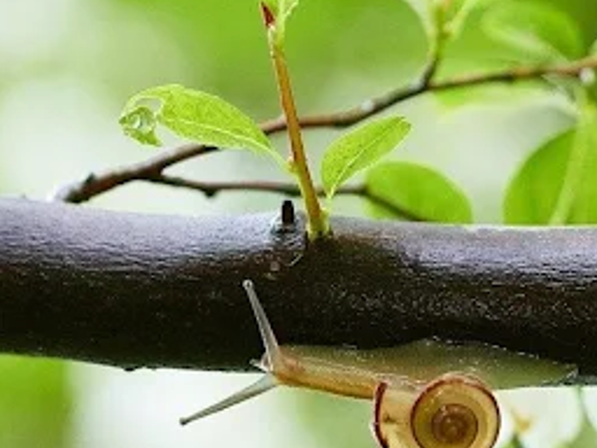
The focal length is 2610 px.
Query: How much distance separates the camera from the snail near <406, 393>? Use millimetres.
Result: about 311mm
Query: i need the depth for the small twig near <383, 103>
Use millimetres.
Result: about 369mm
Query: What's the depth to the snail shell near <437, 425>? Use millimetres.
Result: about 307mm
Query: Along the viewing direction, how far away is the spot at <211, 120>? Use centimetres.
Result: about 32.5cm
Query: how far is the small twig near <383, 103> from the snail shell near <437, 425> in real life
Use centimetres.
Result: about 7.5cm
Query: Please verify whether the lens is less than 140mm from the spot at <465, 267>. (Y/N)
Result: N
